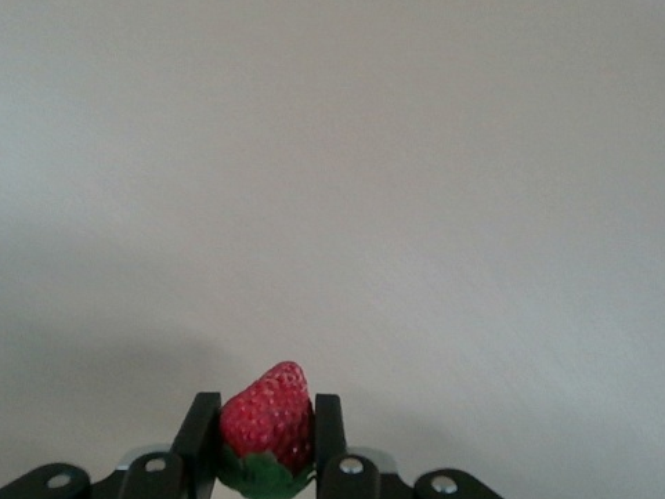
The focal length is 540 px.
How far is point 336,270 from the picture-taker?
0.260 m

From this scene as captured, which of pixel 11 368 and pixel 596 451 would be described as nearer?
pixel 11 368

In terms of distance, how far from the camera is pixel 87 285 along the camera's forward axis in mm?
245

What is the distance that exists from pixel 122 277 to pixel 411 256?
0.456ft

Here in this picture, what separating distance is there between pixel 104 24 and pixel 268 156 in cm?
10.6

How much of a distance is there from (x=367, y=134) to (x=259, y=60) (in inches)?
2.59

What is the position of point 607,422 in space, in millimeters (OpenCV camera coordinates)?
(134, 85, 270)

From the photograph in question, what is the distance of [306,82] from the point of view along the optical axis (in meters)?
0.268

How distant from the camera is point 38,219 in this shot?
0.246 meters

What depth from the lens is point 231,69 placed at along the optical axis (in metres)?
0.264

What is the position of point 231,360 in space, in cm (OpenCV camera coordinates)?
(-4.8, 5.2, 25.0)

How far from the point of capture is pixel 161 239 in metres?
0.252

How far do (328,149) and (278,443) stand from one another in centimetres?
16.5

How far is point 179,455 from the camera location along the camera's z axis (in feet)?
0.399

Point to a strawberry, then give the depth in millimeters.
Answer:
[266, 416], 135 millimeters

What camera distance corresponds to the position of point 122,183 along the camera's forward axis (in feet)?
0.827

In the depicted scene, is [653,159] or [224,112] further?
[653,159]

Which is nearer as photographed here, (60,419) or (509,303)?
(60,419)
